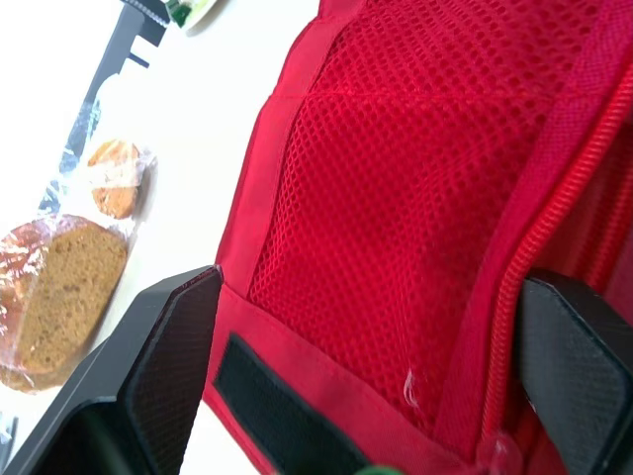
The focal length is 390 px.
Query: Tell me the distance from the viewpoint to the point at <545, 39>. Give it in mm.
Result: It's roughly 89 mm from the lens.
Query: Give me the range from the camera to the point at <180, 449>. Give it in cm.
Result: The camera is 7.0 cm from the point at <180, 449>.
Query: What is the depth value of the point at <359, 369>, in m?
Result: The camera is 0.105 m from the point at <359, 369>.
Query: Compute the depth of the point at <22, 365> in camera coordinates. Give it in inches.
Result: Approximately 9.6 in.
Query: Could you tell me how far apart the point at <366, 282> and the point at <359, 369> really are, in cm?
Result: My estimate is 2.6 cm.
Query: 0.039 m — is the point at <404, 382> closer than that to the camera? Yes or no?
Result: no
